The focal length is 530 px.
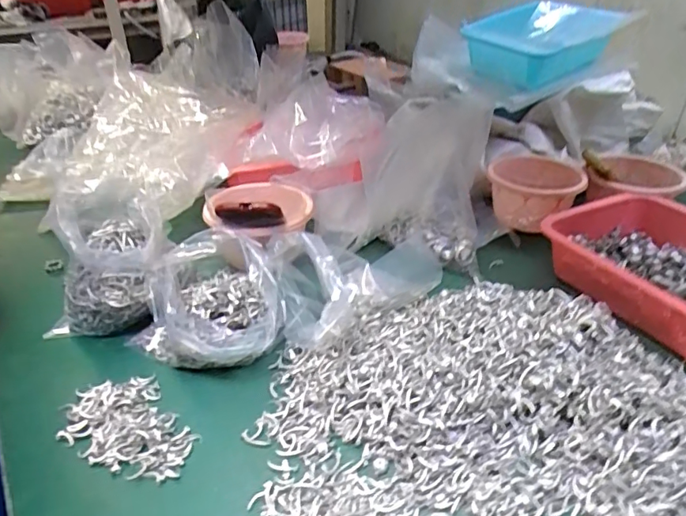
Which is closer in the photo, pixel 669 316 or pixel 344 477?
pixel 344 477

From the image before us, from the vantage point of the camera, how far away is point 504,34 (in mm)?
938

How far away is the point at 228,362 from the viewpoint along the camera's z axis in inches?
21.89

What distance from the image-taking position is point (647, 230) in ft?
2.505

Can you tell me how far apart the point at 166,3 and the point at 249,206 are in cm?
38.9

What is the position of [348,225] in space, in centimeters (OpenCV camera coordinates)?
(0.8, -4.9, 81.3)

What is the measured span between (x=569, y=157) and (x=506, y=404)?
1.906ft

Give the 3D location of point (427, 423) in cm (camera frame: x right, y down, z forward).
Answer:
(7.5, 14.7, 47.0)

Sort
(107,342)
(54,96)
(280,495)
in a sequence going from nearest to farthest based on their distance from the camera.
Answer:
(280,495) → (107,342) → (54,96)

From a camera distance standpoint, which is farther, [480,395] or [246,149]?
[246,149]

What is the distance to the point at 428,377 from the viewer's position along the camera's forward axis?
49.8 centimetres

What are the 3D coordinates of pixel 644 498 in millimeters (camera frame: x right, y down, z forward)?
(246, 196, 430)

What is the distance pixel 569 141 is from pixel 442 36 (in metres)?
0.303

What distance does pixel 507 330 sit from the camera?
544 millimetres

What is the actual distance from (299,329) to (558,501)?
31.2 cm

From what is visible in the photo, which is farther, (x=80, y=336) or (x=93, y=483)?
(x=80, y=336)

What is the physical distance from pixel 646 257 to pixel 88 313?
689 mm

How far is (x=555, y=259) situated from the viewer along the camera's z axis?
2.325 feet

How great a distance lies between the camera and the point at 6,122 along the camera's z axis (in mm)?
1238

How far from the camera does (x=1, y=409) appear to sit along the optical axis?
0.535m

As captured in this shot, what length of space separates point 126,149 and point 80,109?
12.70 inches

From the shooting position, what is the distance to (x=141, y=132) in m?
0.901

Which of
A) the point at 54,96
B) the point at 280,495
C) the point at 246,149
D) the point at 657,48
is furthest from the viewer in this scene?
the point at 657,48
